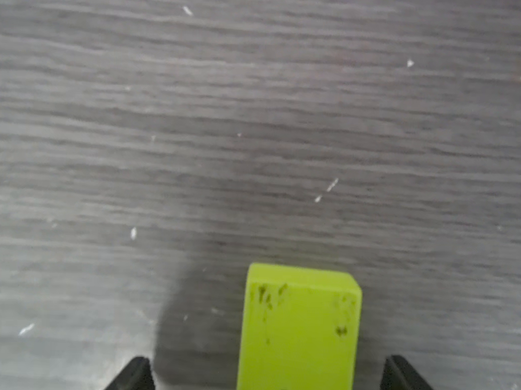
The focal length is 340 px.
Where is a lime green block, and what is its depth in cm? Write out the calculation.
Position in the image: (302, 306)
Edges: (238, 370), (352, 382)
Size in the image = √((352 - 238)² + (382 - 370)²) = 115 px
True size ≈ 2.7 cm
Depth = focal length · true size / size in the image = 340 · 2.7 / 115 = 8.0 cm
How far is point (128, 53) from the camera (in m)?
0.097
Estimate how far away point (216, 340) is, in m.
0.099
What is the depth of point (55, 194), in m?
0.098
